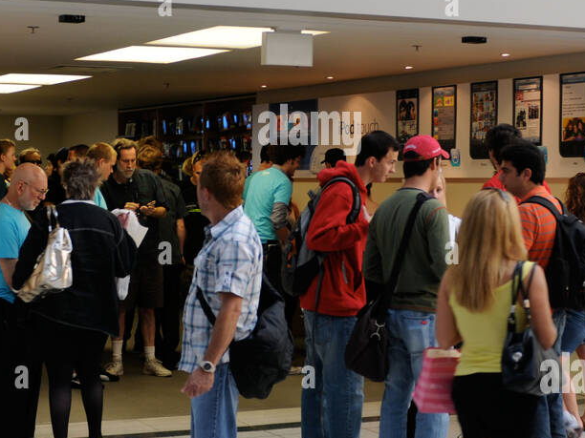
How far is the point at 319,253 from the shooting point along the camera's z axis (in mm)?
5571

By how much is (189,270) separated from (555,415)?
466cm

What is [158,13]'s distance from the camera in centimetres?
615

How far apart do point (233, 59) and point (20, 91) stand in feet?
13.8

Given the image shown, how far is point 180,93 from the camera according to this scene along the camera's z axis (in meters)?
13.5

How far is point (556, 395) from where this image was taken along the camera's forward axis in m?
5.43

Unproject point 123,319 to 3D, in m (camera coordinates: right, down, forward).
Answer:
(-1.28, 0.76, 9.36)

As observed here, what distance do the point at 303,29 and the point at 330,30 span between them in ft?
0.80

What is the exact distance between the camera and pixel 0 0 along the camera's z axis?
5.79 m

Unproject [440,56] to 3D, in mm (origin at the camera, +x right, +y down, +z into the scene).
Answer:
(1110, -1221, 9126)

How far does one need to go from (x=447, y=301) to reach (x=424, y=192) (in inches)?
49.1

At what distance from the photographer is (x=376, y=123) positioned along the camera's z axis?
1140cm

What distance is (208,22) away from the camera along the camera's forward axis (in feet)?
21.5

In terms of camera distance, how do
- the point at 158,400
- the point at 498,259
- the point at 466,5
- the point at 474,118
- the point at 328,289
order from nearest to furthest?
the point at 498,259 → the point at 328,289 → the point at 466,5 → the point at 158,400 → the point at 474,118

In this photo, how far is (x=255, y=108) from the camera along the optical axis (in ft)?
44.6

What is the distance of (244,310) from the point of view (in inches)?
172

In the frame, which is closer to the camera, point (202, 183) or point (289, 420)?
point (202, 183)

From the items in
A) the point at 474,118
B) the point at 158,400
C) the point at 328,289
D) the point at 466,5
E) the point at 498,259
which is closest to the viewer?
the point at 498,259

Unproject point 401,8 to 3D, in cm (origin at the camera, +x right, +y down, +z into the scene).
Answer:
(59, -114, 654)

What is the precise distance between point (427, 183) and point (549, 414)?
1.24 metres

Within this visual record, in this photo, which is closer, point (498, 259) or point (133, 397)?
point (498, 259)

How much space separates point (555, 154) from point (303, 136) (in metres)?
4.60

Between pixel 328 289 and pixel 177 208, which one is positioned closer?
pixel 328 289
